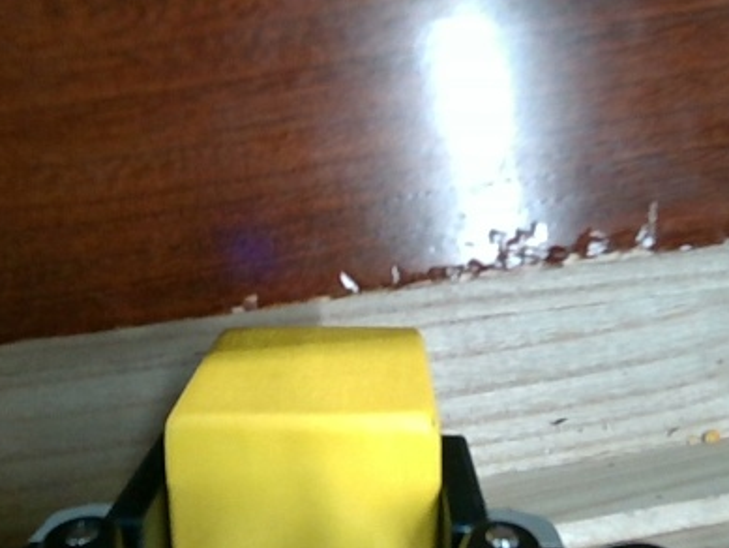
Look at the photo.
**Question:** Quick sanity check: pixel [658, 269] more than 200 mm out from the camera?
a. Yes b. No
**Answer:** a

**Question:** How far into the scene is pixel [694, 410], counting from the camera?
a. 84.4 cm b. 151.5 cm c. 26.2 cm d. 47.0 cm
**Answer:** c

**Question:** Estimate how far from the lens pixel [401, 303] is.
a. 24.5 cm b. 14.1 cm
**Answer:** a

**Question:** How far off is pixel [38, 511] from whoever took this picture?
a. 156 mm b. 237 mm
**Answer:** b

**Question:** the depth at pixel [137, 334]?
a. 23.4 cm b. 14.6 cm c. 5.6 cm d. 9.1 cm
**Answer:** a

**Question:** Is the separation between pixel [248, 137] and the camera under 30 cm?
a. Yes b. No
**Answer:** a

